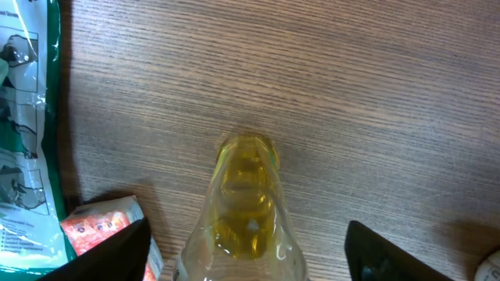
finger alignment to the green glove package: Left 0.176 metres, down 0.096 metres
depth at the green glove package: 0.208 metres
